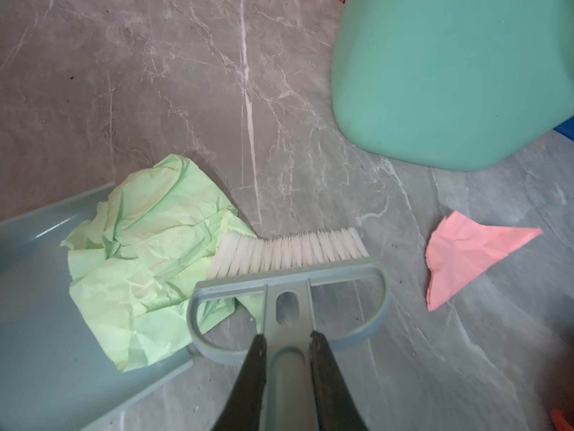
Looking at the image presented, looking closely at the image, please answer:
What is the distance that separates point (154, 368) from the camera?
146 mm

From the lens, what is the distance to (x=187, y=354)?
0.497 ft

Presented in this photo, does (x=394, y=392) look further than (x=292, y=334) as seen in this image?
Yes

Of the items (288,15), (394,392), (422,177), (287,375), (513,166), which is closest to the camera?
(287,375)

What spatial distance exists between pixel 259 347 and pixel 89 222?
0.15 m

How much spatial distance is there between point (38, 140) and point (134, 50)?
0.12 m

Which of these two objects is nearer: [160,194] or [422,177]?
[160,194]

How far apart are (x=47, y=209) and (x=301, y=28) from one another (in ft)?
1.03

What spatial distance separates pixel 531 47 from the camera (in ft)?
0.41

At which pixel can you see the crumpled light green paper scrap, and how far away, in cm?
(140, 268), 14.8 cm

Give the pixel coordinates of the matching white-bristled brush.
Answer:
(288, 274)

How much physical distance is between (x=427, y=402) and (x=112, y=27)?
41.6 centimetres

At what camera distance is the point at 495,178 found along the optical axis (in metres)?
0.25

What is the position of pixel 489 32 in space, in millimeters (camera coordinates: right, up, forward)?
(107, 90, 124)

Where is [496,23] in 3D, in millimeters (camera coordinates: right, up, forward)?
(107, 92, 120)

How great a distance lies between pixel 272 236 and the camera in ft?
0.62

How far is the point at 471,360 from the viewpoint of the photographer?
0.17 m

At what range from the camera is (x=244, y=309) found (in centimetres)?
16.5

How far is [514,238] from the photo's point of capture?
0.20 metres
